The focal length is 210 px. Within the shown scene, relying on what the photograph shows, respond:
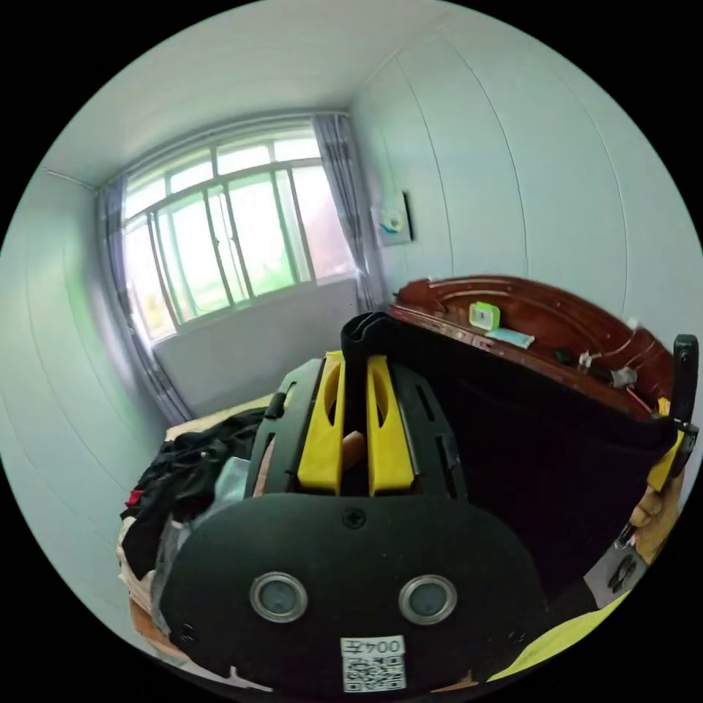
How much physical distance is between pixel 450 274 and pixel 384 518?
1762mm

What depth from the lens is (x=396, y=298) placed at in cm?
226.8

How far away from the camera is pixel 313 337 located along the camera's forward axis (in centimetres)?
244.4

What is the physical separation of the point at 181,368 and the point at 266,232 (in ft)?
6.115

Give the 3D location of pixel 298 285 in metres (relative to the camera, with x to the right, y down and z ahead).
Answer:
(-0.643, -0.847, 2.276)

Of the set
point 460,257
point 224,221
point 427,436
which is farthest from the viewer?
point 224,221

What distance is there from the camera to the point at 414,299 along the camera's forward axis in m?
1.947

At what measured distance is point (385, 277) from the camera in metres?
2.387

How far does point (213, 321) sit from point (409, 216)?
2.301 metres

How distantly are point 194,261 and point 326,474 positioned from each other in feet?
8.750

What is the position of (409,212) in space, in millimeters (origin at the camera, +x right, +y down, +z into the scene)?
(524, -1352, 1608)

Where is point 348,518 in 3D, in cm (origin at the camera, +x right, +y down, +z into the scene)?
(-0.1, 4.5, 4.7)

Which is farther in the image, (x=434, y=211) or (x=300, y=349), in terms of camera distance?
(x=300, y=349)

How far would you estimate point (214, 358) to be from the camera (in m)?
2.073

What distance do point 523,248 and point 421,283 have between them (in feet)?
3.363

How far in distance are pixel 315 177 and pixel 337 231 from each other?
0.753 meters

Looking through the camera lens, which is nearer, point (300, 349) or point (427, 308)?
point (427, 308)

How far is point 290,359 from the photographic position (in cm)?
241.8

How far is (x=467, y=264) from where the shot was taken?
1278mm

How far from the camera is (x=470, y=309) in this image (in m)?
1.273

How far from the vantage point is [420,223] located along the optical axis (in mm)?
1549

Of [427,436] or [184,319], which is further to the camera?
[184,319]

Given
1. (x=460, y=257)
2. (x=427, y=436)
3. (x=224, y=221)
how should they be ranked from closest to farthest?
1. (x=427, y=436)
2. (x=460, y=257)
3. (x=224, y=221)
